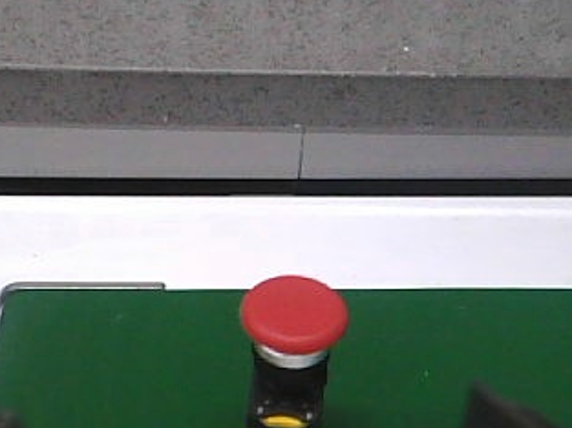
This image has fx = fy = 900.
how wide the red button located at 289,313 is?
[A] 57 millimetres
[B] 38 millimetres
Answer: B
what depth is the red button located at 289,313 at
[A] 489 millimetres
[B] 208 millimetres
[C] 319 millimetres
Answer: C
